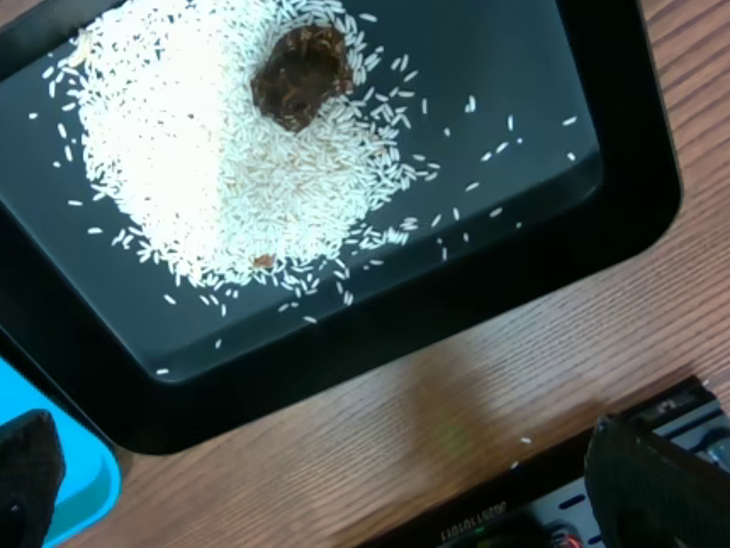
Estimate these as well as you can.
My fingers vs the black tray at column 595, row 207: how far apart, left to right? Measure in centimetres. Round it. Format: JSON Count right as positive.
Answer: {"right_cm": 13}
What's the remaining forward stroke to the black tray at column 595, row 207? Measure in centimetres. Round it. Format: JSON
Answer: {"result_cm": 17}
